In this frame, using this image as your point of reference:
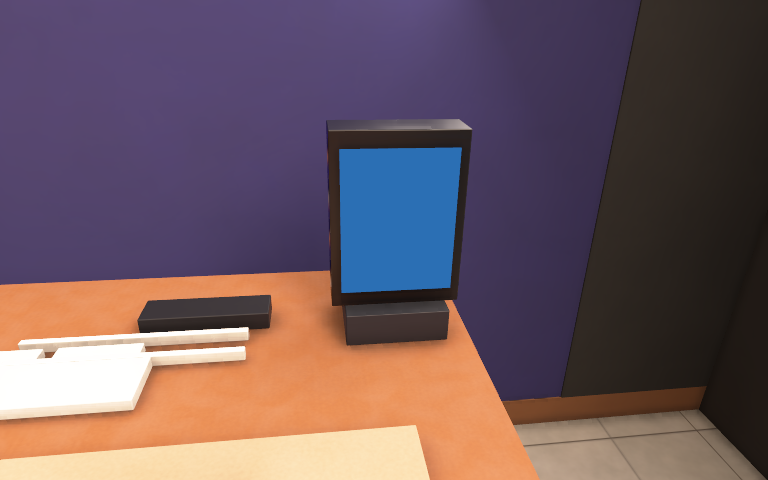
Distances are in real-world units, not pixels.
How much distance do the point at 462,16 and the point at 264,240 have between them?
691 millimetres

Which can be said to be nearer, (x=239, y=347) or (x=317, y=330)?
(x=239, y=347)

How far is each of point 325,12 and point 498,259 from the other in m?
0.747

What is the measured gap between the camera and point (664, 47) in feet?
3.964

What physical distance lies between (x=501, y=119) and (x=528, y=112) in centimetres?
6.7

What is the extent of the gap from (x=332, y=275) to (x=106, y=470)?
14.57 inches

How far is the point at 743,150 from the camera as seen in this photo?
1.347 meters

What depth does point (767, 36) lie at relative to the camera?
1230 mm

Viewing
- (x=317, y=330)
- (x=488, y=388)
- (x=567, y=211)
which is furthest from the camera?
(x=567, y=211)

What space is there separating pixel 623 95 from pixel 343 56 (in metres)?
0.675

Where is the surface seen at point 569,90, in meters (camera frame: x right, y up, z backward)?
(0.439, 0.354, -1.225)

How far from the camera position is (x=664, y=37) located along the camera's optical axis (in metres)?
1.199

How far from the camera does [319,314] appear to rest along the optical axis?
2.903ft

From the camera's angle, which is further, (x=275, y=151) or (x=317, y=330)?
(x=275, y=151)

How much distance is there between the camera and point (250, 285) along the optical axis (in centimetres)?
97.1

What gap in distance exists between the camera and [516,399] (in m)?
1.605

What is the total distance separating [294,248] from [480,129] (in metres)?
0.540

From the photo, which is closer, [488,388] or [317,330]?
[488,388]

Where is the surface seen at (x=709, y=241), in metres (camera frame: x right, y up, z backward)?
(0.912, -0.004, -1.451)

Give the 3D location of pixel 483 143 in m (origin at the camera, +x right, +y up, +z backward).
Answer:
(0.240, 0.233, -1.251)

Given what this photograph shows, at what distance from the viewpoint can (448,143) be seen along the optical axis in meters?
0.720

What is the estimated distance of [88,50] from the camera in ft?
3.470

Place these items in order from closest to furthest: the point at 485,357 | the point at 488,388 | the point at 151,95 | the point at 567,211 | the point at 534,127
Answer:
the point at 488,388 → the point at 151,95 → the point at 534,127 → the point at 567,211 → the point at 485,357
